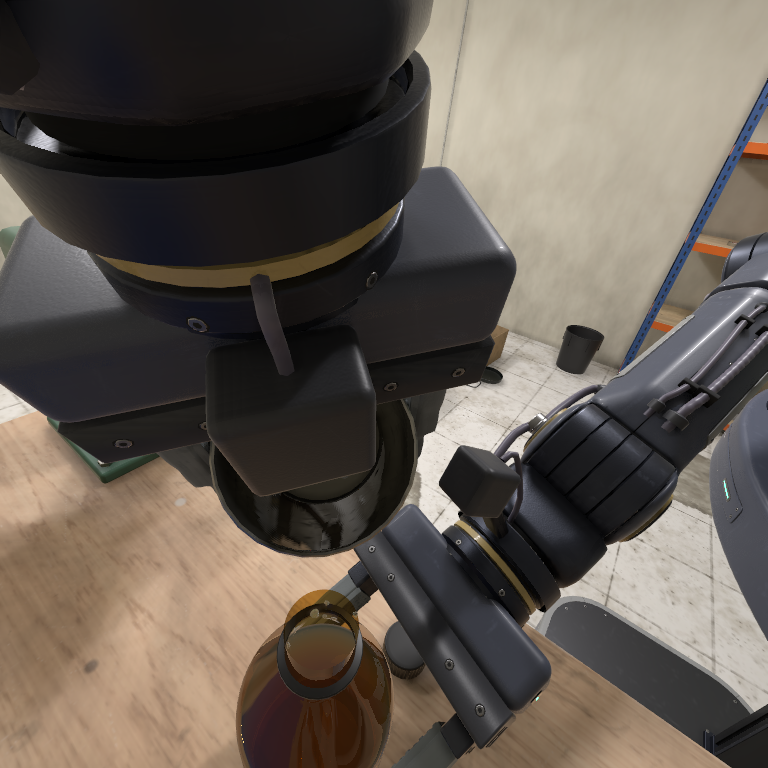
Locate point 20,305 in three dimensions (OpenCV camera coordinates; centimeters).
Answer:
(-6.8, -1.5, 7.2)

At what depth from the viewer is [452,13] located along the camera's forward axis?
2538 millimetres

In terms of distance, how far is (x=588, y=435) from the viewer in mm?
228

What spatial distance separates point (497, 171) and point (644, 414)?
3.001 metres

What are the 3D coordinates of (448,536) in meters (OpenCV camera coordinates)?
(0.038, 0.089, 0.224)

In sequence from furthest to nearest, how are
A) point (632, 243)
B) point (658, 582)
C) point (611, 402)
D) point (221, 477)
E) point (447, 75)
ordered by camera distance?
point (447, 75), point (632, 243), point (658, 582), point (611, 402), point (221, 477)

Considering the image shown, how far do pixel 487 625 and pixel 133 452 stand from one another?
0.589ft

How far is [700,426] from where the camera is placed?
0.239 m

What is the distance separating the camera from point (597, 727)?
0.265 metres

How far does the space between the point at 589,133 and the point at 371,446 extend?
302.0cm

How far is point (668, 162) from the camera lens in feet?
7.186

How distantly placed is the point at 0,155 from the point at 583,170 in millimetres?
3037

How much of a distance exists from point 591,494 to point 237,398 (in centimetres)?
21.6

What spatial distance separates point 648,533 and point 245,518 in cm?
186.1

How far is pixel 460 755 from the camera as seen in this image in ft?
0.563

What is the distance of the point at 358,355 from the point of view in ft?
0.255

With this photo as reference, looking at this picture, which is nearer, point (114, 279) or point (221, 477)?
point (114, 279)

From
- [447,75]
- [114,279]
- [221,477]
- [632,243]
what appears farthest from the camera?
[447,75]

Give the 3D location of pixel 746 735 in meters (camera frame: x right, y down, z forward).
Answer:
(0.655, 0.635, 0.693)

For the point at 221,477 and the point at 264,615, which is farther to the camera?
the point at 264,615

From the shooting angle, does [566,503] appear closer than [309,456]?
No

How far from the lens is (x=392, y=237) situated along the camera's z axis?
0.241 ft

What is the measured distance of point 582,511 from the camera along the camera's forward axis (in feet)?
0.735
